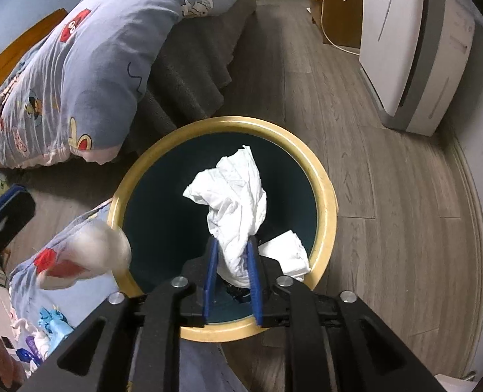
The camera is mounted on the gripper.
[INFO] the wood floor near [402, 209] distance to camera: 40.9 centimetres.
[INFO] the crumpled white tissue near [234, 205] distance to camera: 12.7 centimetres.
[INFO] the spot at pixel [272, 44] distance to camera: 87.7 centimetres.
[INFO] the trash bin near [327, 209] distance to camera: 18.1 centimetres.
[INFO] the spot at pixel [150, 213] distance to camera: 27.3 centimetres.
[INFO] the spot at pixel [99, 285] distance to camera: 21.1 centimetres.
